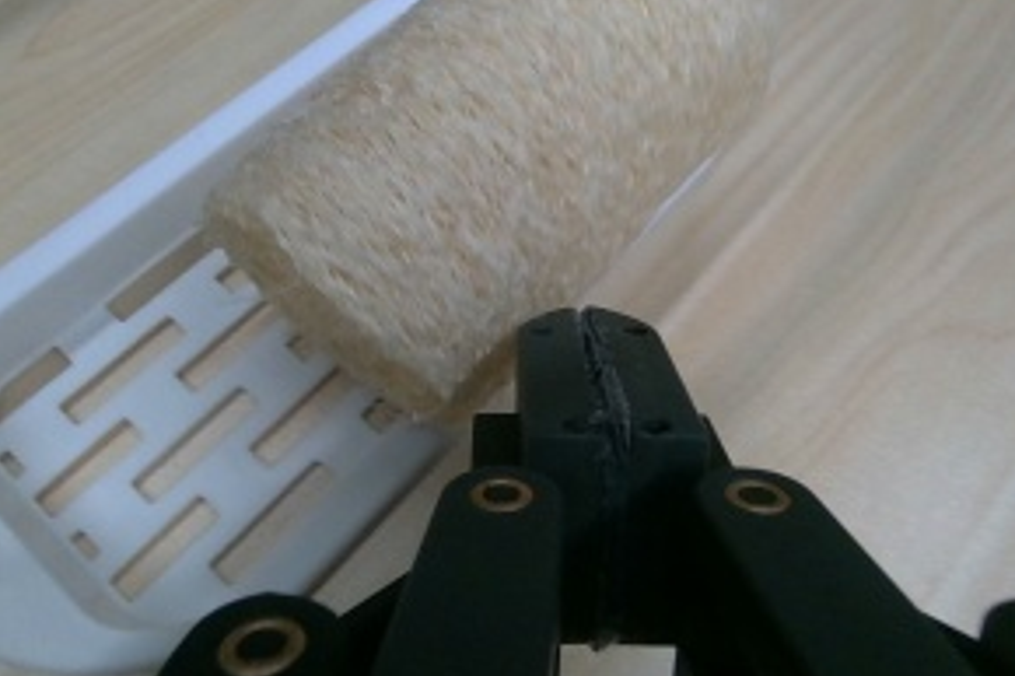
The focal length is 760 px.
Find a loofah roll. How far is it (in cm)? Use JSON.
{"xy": [439, 197], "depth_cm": 8.9}
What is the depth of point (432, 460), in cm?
12.3
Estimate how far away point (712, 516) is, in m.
0.069
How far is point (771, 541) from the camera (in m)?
0.065
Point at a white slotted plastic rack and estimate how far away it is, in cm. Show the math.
Pixel: (124, 429)
Edges: (145, 168), (388, 502)
Apparent size = √((388 - 145)² + (502 - 168)²) = 413 px
Physical size ≈ 6.6 cm
Depth = focal length × physical size / apparent size = 760 × 6.6 / 413 = 12.1 cm
